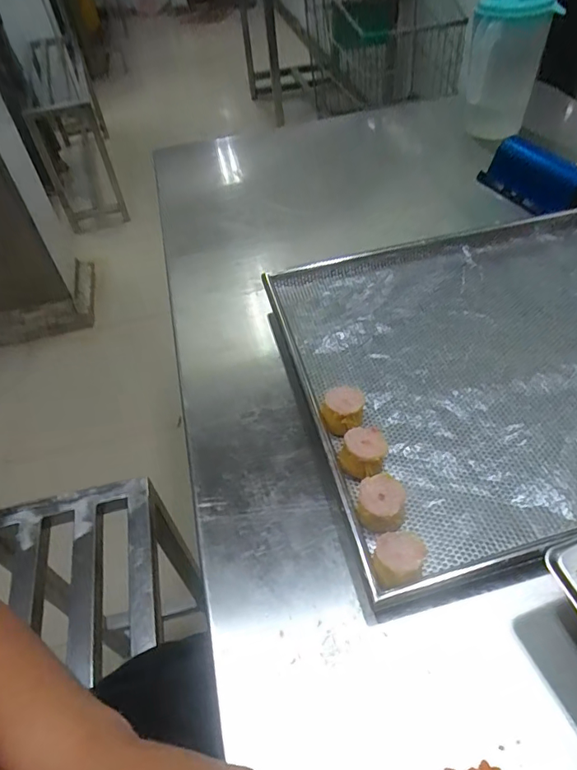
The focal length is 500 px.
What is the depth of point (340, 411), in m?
0.446
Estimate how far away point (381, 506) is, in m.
0.391
